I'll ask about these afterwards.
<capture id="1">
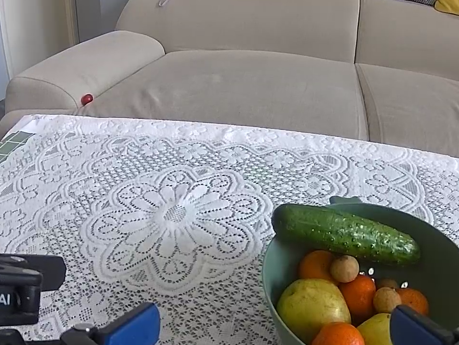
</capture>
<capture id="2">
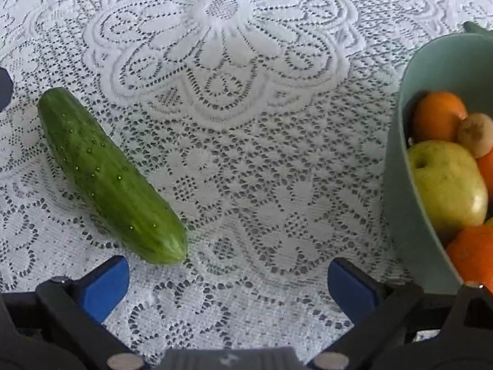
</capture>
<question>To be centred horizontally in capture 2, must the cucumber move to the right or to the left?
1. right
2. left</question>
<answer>1. right</answer>
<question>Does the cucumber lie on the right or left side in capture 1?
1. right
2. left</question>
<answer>1. right</answer>
